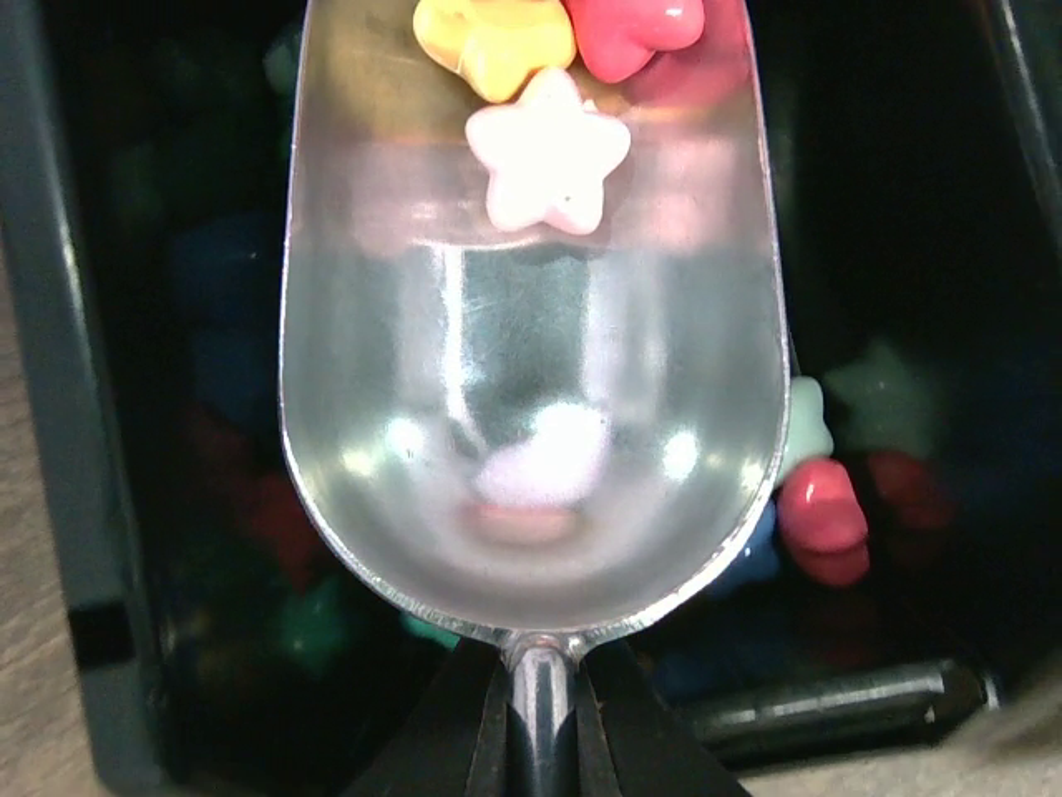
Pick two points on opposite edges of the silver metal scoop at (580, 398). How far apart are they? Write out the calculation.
Physical size ≈ 6.0 cm
Endpoints: (280, 396), (786, 401)
Size in the image = √((786 - 280)² + (401 - 396)²) = 506 px
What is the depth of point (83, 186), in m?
0.074
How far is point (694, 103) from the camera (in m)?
0.086
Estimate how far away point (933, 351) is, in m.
0.090
